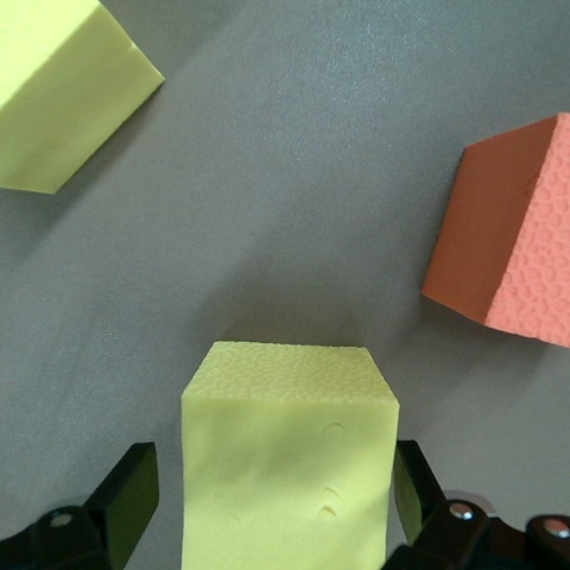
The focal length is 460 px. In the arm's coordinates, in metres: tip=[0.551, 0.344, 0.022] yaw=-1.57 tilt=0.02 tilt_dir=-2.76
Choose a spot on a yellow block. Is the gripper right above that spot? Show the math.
Yellow block: at (285, 456)
Going straight down, the gripper lands at: (275, 454)
Offset right in the image ≈ 0.005 m
Offset up in the image ≈ 0.017 m
Image right, in the arm's axes = (cos(yaw), sin(yaw)) = (cos(-1.57), sin(-1.57)) = (0.001, -1.000)
Image up, in the arm's axes = (-sin(yaw), cos(yaw)) = (1.000, 0.001)
Move = offset right × image right + offset up × image up = 0.005 × (0.001, -1.000) + 0.017 × (1.000, 0.001) = (0.017, -0.005) m
New position = tip + move = (0.551, 0.344) + (0.017, -0.005) = (0.568, 0.339) m
Distance to move = √(0.017² + (-0.005)²) = 0.018 m
Lined up (within 0.02 m)? 0.018 < 0.02, so yes
